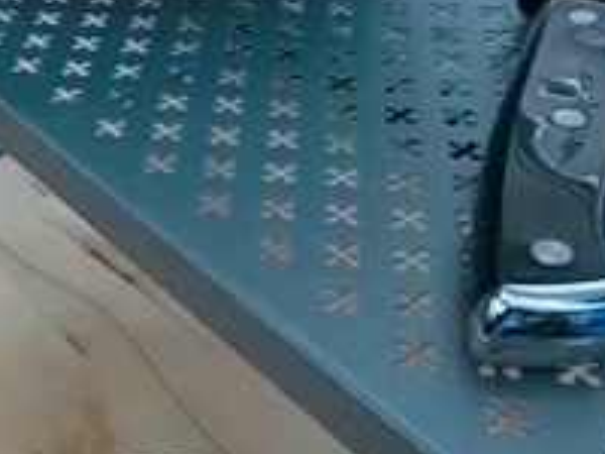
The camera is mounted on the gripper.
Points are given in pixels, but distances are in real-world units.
[request] What is the Euclidean distance between point 300,19 and point 52,25? Answer in a sentence.
[reply] As the crow flies, point 300,19 to point 52,25 is 5.7 cm.
[request] What is the Euclidean distance between point 337,292 and point 7,131? Answer in a sentence.
[reply] As the crow flies, point 337,292 to point 7,131 is 8.5 cm.
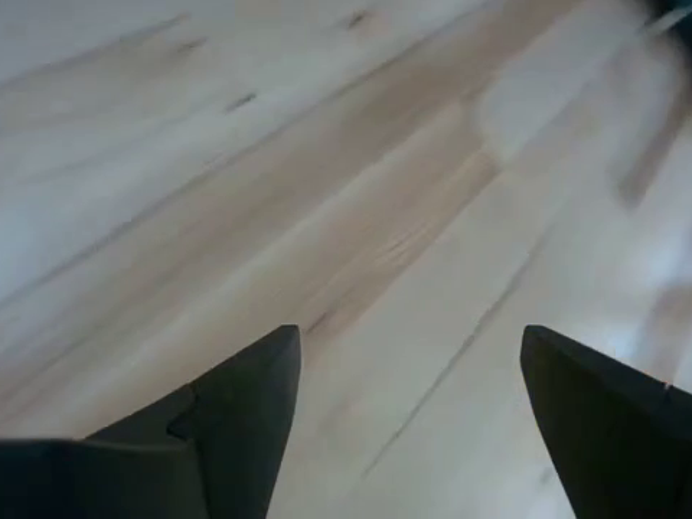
[request] What is the Euclidean distance between point 551,325 and point 300,173? Answer in a sentence.
[reply] As the crow flies, point 551,325 to point 300,173 is 15.2 cm.
[request] What is the Euclidean distance between point 178,245 and point 603,361? Answer in a sentence.
[reply] As the crow flies, point 178,245 to point 603,361 is 13.3 cm.
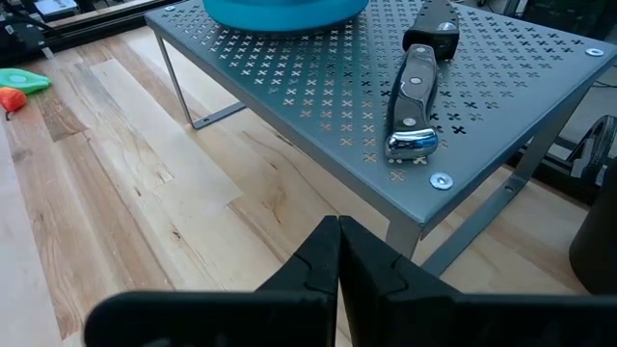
[request] What is the Euclidean distance between point 205,120 and point 510,229? Answer in a sentence.
[reply] As the crow flies, point 205,120 to point 510,229 is 35.7 cm.
[request] What is the Euclidean distance between point 72,26 and point 341,238? Answer in a sentence.
[reply] As the crow flies, point 72,26 to point 341,238 is 77.6 cm.
